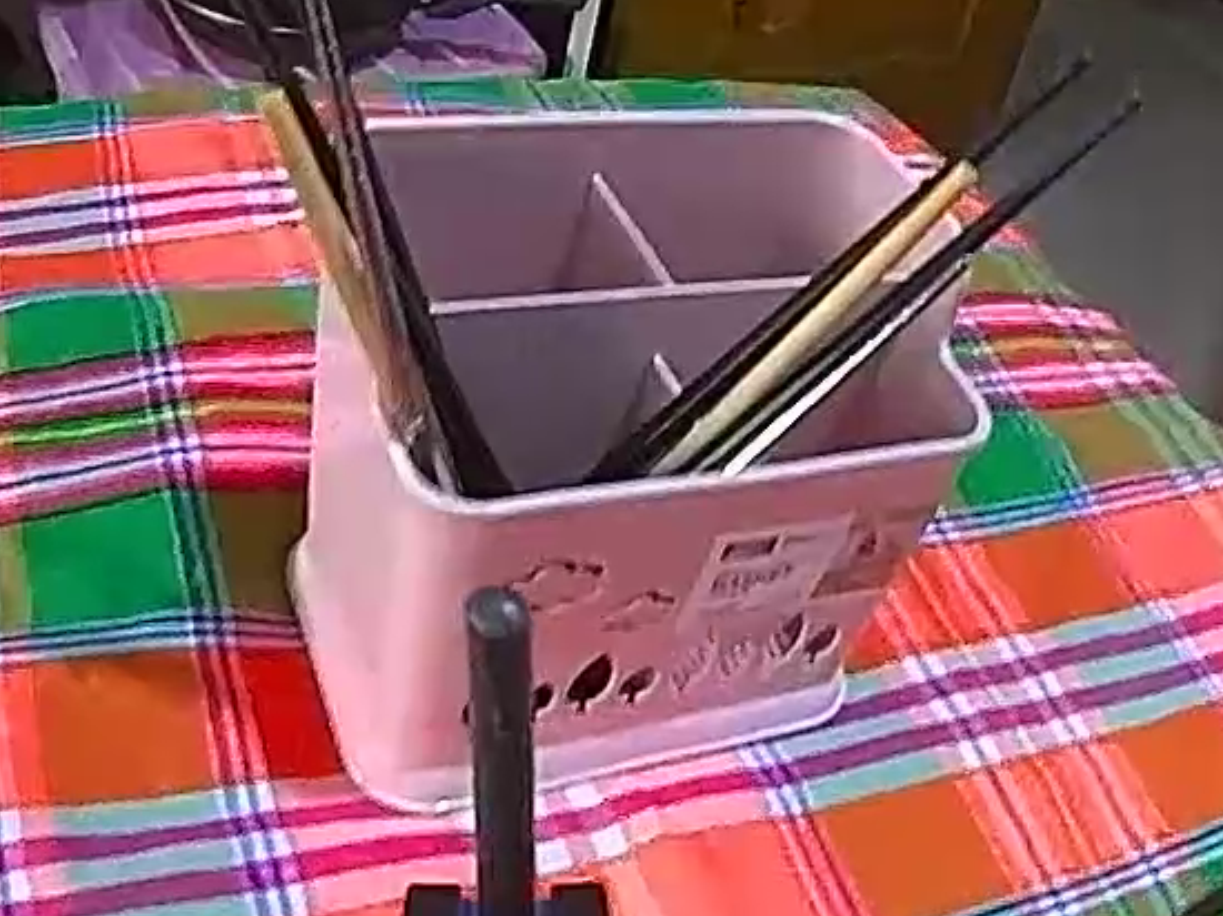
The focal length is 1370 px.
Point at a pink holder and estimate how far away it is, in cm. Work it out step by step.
Position in the image: (597, 254)
Edges: (640, 112), (640, 763)
Apparent size = 763 - 112 = 651 px
Real size ~ 17.1 cm
Depth = focal length * real size / apparent size = 1370 * 17.1 / 651 = 36.0 cm
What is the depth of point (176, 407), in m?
0.411
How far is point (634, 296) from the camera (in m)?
0.306
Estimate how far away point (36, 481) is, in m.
0.387
